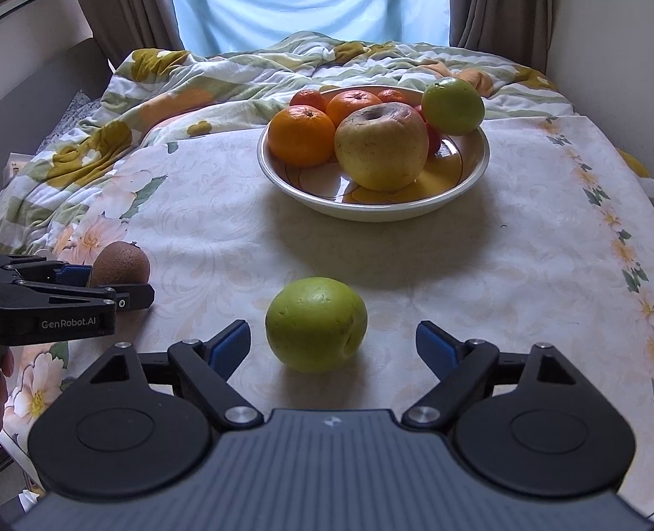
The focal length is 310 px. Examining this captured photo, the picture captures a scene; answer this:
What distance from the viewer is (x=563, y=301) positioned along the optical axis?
16.7 centimetres

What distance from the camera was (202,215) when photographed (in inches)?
9.91

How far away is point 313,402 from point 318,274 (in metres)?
0.083

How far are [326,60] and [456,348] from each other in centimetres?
105.8

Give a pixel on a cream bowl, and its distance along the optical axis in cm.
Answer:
[368, 207], 18.8 cm

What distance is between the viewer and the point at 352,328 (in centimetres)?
12.9

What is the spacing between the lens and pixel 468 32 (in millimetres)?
921

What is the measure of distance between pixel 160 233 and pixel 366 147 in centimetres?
19.0

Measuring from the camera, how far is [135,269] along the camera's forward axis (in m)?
0.193

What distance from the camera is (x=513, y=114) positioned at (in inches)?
24.14

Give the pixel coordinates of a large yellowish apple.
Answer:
(380, 145)

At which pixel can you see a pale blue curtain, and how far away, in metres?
(309, 20), 1.086 metres

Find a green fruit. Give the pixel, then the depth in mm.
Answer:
(316, 323), 123 mm

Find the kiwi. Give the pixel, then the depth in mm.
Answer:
(122,264), 187 mm

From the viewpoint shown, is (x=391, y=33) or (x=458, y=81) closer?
(x=458, y=81)

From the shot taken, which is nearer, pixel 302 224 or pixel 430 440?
pixel 430 440

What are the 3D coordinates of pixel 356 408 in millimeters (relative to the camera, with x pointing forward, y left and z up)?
(153, -15, -77)

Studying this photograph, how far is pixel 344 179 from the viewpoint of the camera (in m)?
0.248

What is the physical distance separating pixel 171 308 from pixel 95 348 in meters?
0.080

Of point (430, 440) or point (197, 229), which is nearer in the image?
point (430, 440)

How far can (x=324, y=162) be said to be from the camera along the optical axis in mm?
252

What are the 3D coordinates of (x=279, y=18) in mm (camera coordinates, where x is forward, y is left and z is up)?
(1080, 226, 1130)

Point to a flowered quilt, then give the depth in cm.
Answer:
[181, 91], 71.2 cm
